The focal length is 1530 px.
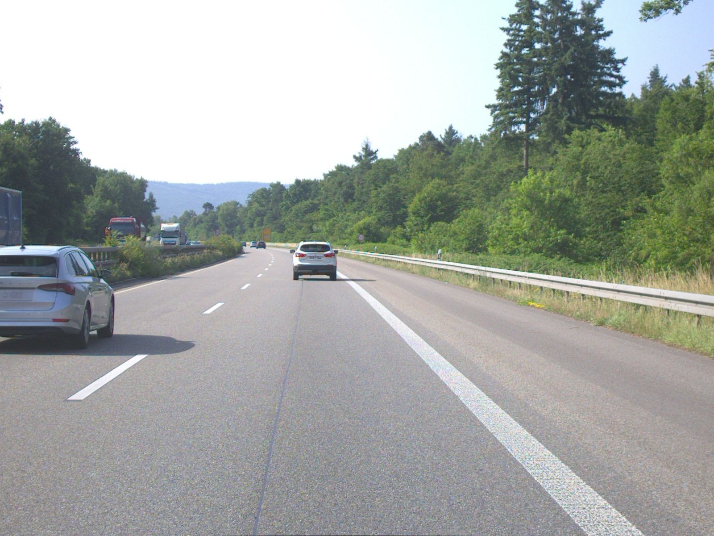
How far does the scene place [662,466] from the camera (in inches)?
425

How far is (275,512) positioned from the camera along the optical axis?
29.0 ft

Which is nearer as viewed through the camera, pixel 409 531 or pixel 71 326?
pixel 409 531

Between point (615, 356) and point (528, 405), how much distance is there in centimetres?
679

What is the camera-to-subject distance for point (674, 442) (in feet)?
40.0

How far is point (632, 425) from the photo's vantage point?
13404 millimetres

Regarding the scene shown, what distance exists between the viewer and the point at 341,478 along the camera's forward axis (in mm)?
10175

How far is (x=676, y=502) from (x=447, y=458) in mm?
2185

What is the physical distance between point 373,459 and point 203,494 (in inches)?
78.2

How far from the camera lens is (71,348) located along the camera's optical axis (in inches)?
766

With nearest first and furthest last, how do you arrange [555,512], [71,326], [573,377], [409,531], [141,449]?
[409,531], [555,512], [141,449], [573,377], [71,326]

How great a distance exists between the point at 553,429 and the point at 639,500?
11.6 feet

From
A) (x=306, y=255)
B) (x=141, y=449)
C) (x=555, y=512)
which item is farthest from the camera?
(x=306, y=255)

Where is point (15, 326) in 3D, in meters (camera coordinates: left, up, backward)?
(4.21, -0.72, -18.82)

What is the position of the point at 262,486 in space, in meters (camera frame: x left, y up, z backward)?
(0.60, -1.37, -9.67)

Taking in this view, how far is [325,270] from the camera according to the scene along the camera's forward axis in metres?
61.0

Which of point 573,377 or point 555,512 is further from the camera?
point 573,377

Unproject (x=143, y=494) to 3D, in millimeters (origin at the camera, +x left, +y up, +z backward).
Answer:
(1314, -1381, -9370)

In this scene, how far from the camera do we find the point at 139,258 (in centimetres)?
6174

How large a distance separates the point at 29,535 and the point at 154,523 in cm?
72

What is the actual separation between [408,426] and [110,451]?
289 cm

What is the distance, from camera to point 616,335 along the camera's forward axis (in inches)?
1029

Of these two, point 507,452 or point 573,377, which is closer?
point 507,452
